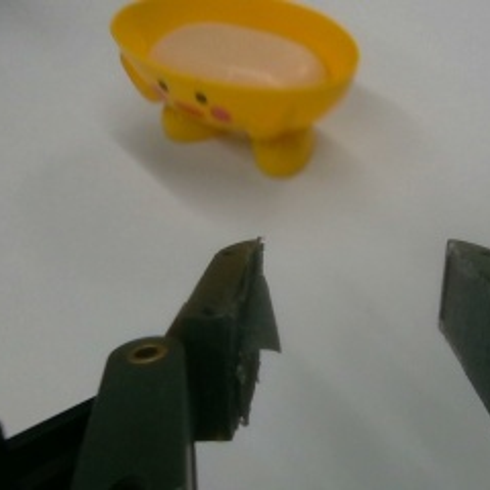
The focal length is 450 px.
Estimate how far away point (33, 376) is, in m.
0.172
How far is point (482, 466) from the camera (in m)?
0.147
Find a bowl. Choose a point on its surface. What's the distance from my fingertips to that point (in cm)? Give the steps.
Where the fingertips would meet: at (346, 270), depth ~ 11.2 cm
Bowl: at (237, 62), depth ~ 23.3 cm
Ahead = object depth - fingertip depth = 23.3 - 11.2 = 12.1 cm
Right of the fingertips ~ -4.8 cm
Down from the fingertips ~ -10.2 cm
Straight-line distance = sqrt(ahead**2 + right**2 + down**2) = sqrt(12.1**2 + (-4.8)**2 + (-10.2)**2) = 16.5 cm
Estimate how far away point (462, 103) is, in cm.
25.3
